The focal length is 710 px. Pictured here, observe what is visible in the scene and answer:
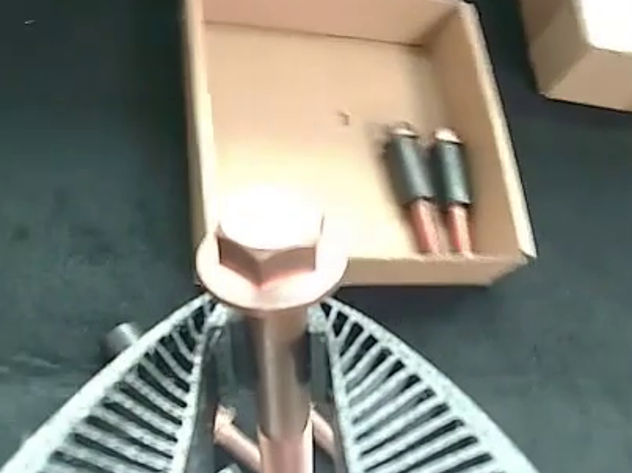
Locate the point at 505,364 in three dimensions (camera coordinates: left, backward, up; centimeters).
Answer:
(-9.2, -34.5, -6.2)

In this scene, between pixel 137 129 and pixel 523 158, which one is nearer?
pixel 137 129

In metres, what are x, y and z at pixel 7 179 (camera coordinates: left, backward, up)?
(0.119, -0.279, 0.022)

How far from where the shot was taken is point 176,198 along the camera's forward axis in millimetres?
304

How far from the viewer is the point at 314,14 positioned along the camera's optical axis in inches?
13.67

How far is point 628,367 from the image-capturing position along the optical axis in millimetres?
367

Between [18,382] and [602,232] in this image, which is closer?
[18,382]

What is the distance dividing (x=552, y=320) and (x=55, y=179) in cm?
24.7

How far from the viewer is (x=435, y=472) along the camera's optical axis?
8.7cm

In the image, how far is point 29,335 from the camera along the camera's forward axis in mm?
263

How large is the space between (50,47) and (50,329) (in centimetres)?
12.2

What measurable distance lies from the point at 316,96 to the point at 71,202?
0.125 metres

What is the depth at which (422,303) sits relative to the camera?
1.119 feet

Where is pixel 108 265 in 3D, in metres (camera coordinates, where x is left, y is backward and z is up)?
(0.081, -0.282, -0.011)

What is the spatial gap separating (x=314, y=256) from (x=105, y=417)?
0.115 feet

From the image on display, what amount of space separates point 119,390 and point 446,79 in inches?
11.47

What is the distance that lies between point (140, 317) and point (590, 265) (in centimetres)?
24.3

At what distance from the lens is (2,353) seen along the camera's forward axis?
0.258 meters

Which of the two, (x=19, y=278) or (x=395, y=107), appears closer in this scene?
(x=19, y=278)

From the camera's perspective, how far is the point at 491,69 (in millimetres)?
407

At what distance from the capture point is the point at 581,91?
15.98 inches
